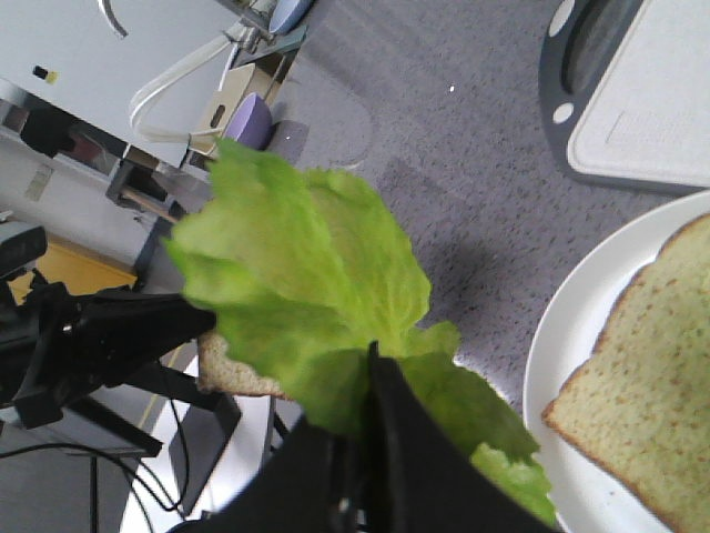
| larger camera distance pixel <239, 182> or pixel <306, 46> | pixel <306, 46> |
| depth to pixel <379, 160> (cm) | 60.3 |
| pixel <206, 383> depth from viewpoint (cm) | 37.5 |
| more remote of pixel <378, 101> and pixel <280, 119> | pixel <280, 119> |
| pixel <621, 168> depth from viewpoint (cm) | 32.7 |
